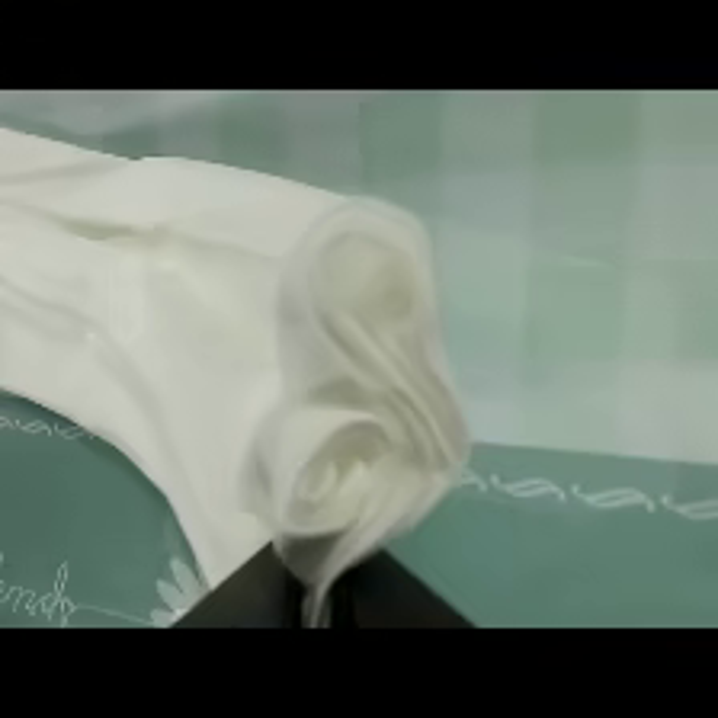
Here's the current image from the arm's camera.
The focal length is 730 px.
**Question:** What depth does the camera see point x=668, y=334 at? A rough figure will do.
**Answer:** It's roughly 29cm from the lens.

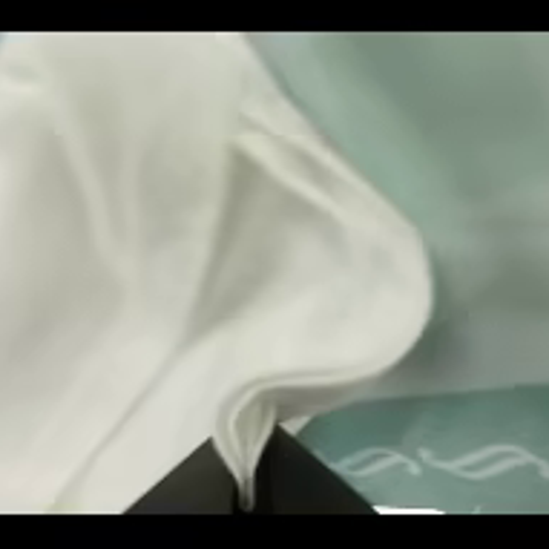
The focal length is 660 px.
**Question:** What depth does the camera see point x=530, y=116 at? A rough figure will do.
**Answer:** It's roughly 14cm from the lens.

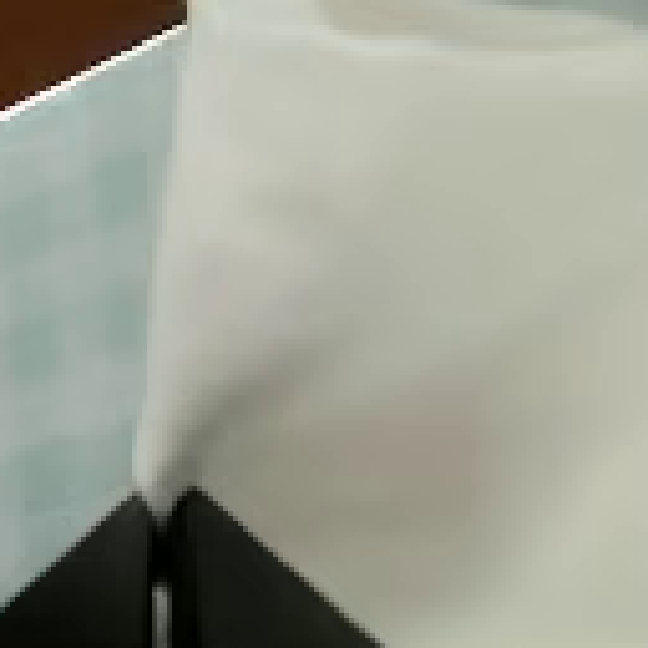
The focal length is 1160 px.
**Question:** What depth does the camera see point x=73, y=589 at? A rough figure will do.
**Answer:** It's roughly 15cm from the lens.

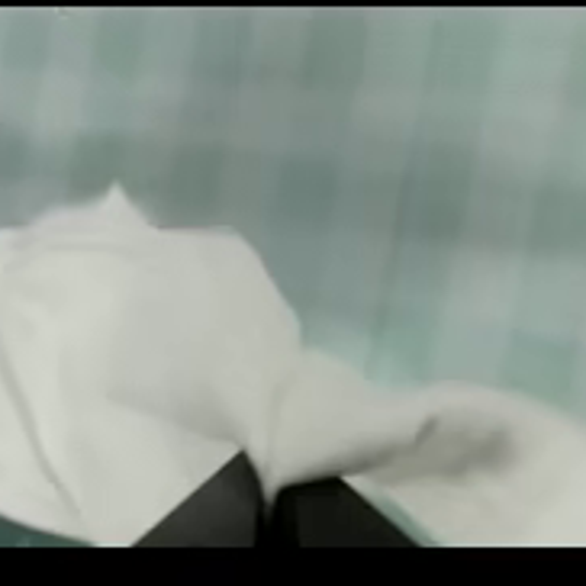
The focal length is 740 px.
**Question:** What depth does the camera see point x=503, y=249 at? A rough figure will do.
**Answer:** It's roughly 42cm from the lens.

